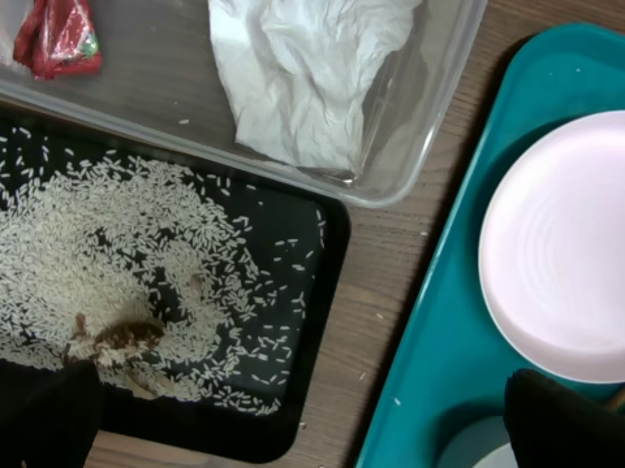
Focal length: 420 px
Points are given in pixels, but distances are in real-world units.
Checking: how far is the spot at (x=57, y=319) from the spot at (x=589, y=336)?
38.7 centimetres.
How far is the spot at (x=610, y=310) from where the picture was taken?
31.1 centimetres.
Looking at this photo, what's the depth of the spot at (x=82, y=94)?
28.3 centimetres.
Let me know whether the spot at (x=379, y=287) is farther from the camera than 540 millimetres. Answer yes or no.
No.
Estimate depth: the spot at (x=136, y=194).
29.1 centimetres.
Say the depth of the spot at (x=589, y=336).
31.2 centimetres.
